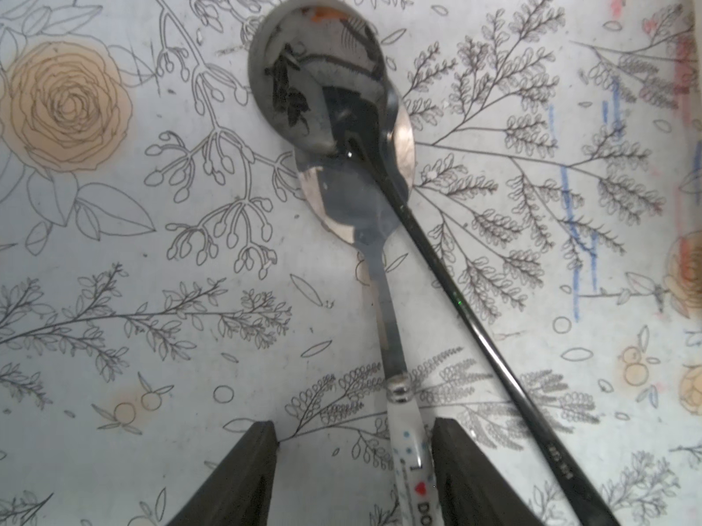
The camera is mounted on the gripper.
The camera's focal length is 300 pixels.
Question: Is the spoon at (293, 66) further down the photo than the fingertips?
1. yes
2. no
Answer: 2. no

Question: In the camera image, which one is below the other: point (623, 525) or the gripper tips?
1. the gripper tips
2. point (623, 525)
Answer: 2. point (623, 525)

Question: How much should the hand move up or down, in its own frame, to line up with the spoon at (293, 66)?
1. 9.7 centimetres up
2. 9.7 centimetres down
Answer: 1. 9.7 centimetres up

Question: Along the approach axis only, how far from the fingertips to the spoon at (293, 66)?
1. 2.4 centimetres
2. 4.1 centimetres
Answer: 2. 4.1 centimetres

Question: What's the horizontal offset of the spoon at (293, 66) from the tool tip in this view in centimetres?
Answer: 1.7 centimetres left

